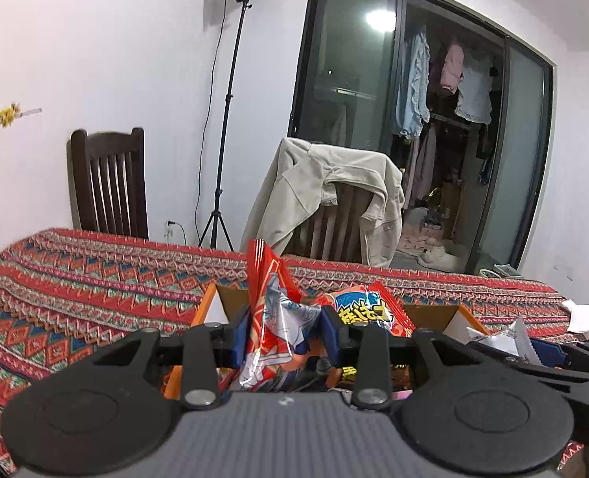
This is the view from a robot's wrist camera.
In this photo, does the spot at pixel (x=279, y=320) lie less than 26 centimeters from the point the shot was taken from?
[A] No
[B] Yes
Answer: B
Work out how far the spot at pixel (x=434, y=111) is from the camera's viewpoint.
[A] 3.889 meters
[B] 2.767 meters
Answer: B
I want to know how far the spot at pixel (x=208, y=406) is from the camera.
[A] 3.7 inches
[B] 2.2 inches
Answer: B
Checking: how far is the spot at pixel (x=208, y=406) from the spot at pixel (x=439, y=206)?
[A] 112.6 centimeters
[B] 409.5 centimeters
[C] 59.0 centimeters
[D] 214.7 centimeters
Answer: B
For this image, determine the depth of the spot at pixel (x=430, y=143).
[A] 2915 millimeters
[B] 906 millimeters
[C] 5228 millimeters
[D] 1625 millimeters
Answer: A
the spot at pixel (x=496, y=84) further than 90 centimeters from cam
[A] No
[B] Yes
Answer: B
